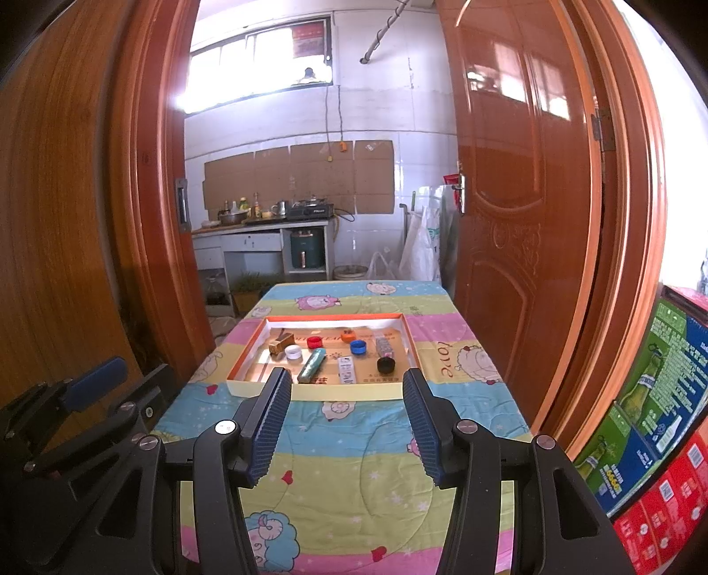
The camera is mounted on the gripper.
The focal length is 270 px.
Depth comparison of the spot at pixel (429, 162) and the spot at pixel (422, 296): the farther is the spot at pixel (429, 162).
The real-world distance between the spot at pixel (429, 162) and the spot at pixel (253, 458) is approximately 251 cm.
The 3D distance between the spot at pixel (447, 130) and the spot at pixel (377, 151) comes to 69 cm.
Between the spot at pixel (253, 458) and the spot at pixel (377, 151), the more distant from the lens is the spot at pixel (377, 151).
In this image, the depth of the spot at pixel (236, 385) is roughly 38 cm.
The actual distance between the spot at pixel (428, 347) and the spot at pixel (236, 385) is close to 35 cm.
